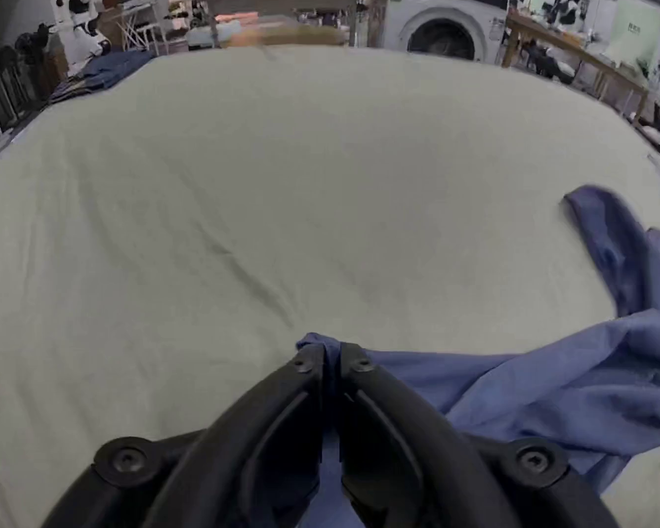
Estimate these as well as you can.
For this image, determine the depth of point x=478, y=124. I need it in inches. Depth: 14 inches.
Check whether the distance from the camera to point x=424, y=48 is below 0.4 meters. no
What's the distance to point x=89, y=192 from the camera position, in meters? Maybe 0.24 meters.
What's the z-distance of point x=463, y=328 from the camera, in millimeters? 180 millimeters, roughly.
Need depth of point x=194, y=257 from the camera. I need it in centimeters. Depth: 20 centimeters.
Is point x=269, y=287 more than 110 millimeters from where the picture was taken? yes
